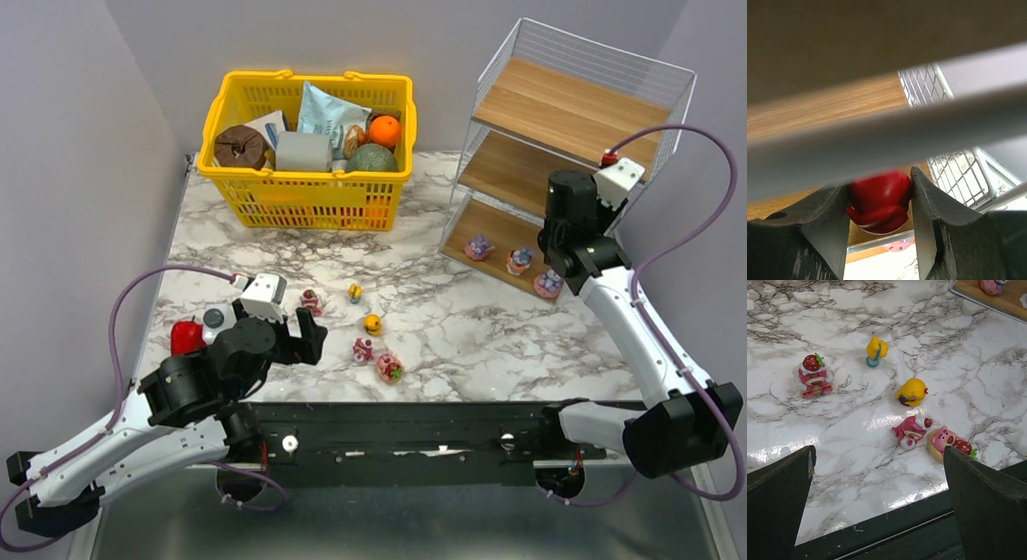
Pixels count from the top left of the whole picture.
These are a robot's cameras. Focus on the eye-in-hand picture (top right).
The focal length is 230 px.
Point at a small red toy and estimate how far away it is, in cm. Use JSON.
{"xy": [878, 209], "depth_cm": 11.3}
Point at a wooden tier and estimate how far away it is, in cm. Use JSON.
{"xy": [819, 114], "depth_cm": 19.3}
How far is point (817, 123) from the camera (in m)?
0.189
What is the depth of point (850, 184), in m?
0.118
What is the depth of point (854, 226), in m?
0.155
